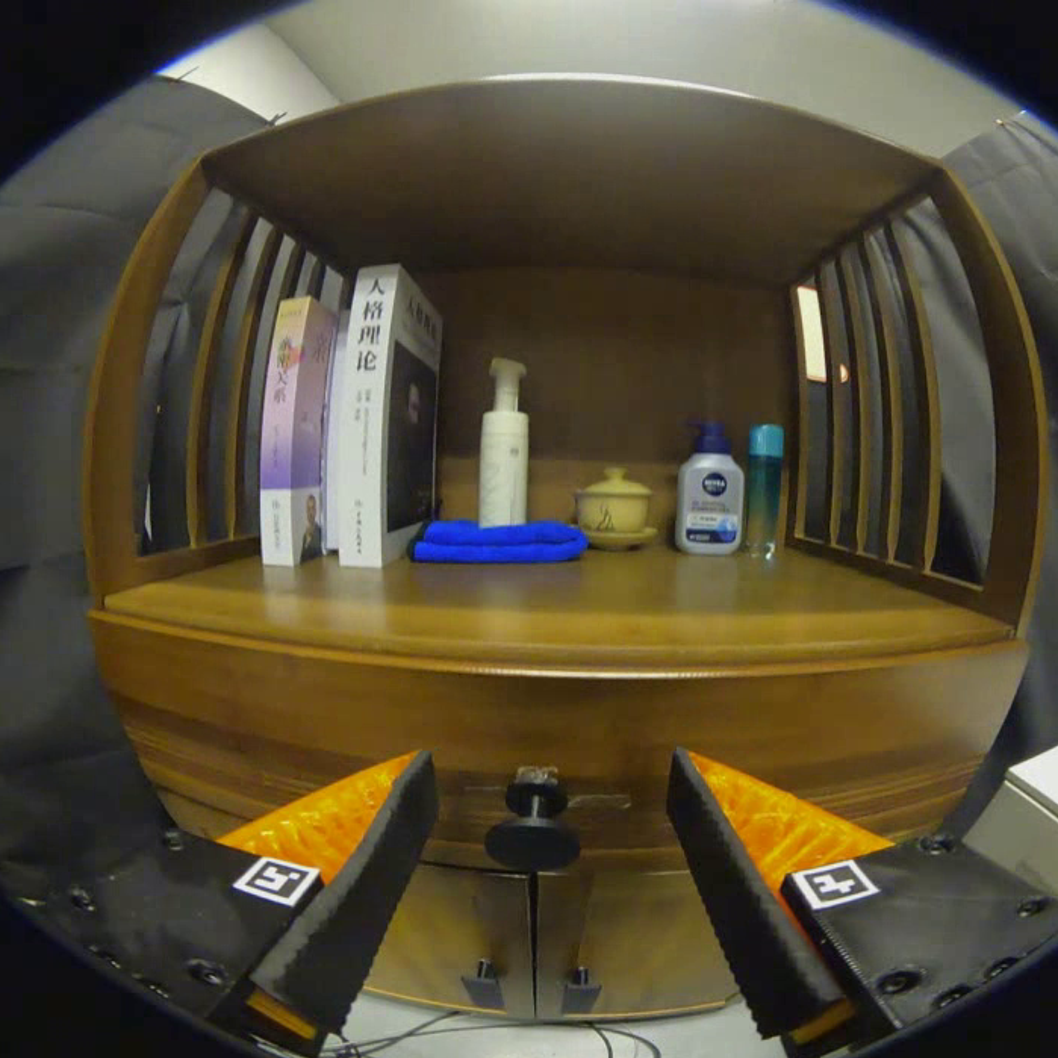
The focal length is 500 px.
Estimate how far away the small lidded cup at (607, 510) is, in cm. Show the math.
Physical size ≈ 6.5 cm
Edge pixels: (576, 514), (650, 506)
Size in the image = sqrt((650 - 576)^2 + (514 - 506)^2) = 74 px
Distance from the camera = focal length * physical size / size in the image = 500 * 6.5 / 74 = 43.9 cm
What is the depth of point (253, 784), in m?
0.198
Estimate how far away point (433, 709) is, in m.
0.187
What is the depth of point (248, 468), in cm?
33.9
